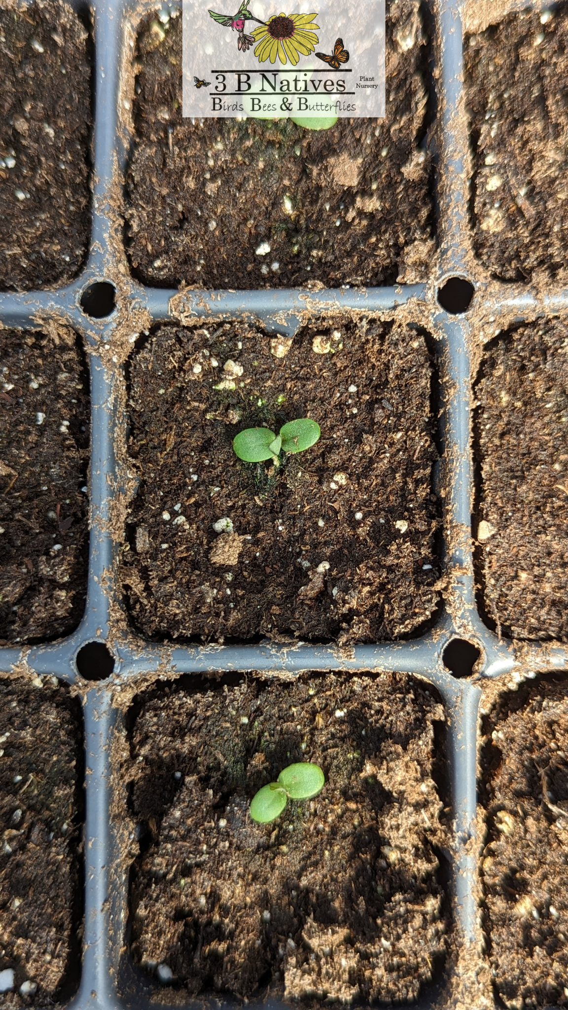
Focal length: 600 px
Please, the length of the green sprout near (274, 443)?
I'd say 1.2 centimetres.

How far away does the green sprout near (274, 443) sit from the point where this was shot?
I'd say 8.3 centimetres.

